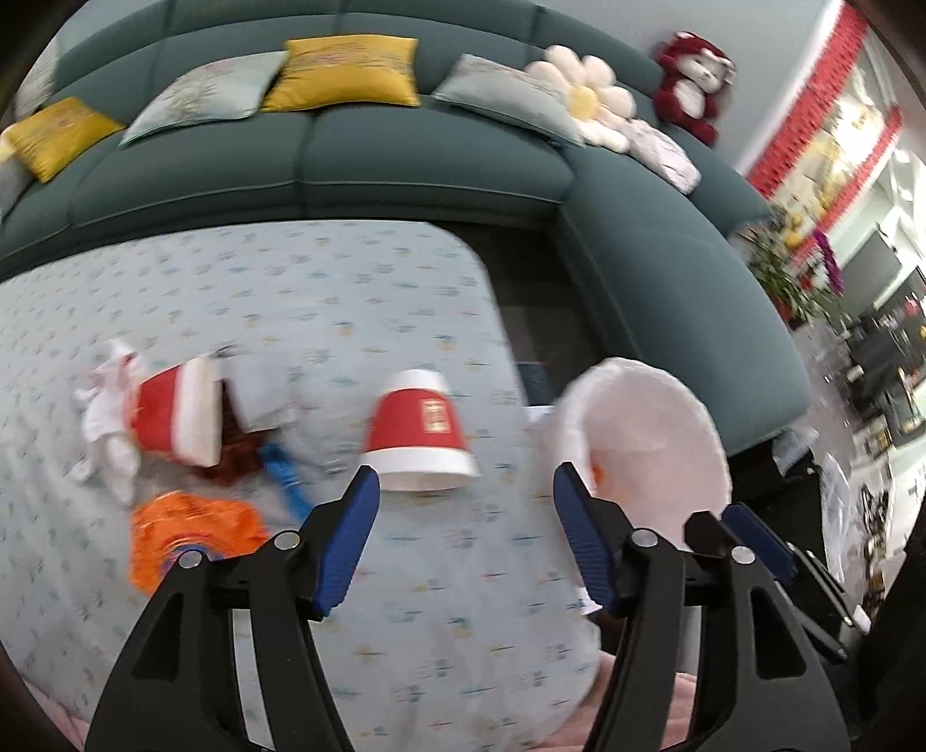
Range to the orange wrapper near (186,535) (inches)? 6.9 inches
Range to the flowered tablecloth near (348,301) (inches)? 13.3 inches
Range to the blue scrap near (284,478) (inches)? 8.8 inches
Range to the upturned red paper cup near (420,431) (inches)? 9.7 inches
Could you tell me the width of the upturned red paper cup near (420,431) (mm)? 77 millimeters
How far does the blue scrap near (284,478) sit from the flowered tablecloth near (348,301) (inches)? 7.3 inches
